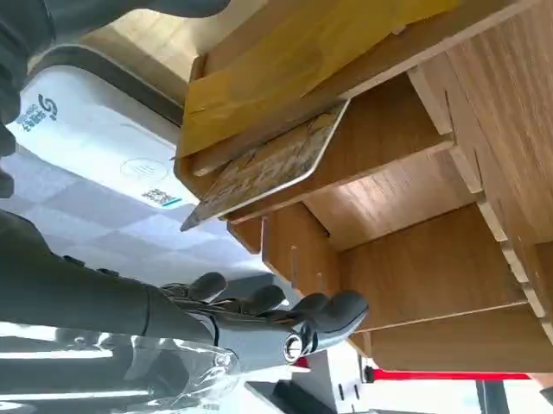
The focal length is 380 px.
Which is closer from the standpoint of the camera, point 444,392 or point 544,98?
point 544,98

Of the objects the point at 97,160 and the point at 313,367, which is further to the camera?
the point at 313,367

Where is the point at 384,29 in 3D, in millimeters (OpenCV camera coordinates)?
(31, -51, 107)

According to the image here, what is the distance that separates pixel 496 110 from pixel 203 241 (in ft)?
7.875

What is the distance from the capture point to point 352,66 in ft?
0.376

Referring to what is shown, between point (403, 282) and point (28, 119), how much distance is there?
0.719ft

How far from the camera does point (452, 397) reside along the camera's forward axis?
288.1 centimetres

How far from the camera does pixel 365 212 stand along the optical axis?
0.215 m

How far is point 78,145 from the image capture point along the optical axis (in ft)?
0.688

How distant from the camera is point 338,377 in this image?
1.165 meters

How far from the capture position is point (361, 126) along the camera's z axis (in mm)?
141

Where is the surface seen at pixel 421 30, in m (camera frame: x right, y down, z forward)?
(0.039, -0.048, 0.102)

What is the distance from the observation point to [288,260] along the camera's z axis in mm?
201

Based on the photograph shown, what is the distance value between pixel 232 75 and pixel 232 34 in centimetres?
3.0

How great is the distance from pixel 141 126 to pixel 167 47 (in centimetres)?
4.3

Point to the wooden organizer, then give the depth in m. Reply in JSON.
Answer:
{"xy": [504, 155], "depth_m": 0.165}

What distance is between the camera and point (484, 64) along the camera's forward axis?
139 mm

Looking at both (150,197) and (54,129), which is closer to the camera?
(54,129)
